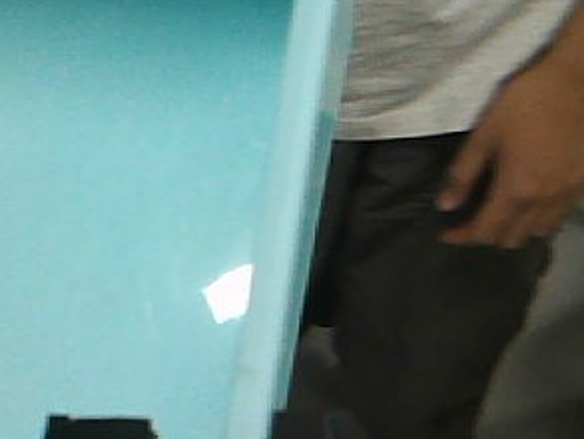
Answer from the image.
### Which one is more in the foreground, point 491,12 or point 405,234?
point 491,12

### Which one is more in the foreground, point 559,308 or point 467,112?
point 467,112

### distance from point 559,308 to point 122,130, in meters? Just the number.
1.380

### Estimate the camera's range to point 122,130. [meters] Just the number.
0.227

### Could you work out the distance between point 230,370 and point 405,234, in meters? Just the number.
0.588

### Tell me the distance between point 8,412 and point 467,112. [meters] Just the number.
0.542

